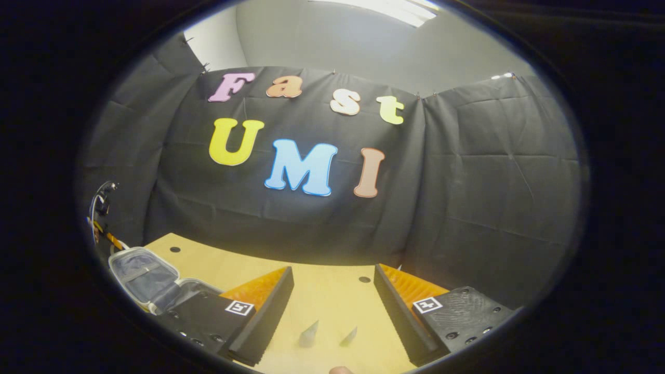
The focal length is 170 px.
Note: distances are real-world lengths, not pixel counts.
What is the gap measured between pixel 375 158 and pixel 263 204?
0.66 meters

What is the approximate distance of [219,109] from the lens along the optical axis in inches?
27.77

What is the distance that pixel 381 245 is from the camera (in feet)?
2.89

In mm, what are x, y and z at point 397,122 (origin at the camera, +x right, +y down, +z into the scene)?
(397, -497, 905)

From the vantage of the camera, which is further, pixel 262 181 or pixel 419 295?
pixel 262 181

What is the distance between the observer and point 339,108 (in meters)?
0.84

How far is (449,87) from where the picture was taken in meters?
0.90

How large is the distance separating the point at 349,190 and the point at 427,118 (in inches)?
31.99

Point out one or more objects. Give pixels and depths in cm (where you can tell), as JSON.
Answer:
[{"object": "table", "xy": [322, 290], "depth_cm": 52.6}, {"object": "open suitcase", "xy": [140, 270]}]

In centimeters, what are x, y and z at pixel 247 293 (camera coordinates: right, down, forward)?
(-6.4, 8.5, 8.6)

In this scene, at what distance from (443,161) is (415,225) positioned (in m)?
0.45

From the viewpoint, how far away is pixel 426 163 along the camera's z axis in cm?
87.7

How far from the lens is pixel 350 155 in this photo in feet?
2.79

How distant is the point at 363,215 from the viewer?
861 mm

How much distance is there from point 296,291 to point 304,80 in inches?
49.27

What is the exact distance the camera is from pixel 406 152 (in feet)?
2.95

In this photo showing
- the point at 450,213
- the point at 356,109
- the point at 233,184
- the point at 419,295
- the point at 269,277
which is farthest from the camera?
the point at 356,109

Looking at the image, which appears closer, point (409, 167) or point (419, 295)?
point (419, 295)
